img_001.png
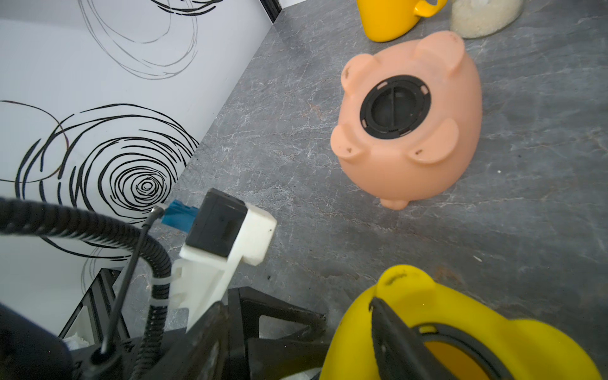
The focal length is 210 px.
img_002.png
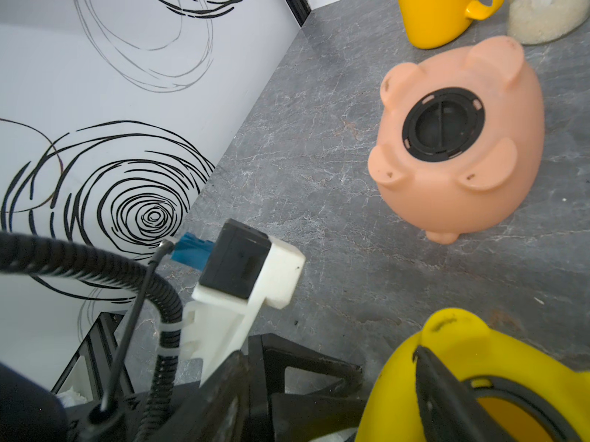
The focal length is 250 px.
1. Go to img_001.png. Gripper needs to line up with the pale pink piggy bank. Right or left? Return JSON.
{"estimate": "right"}
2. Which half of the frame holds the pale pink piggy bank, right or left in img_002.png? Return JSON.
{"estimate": "right"}
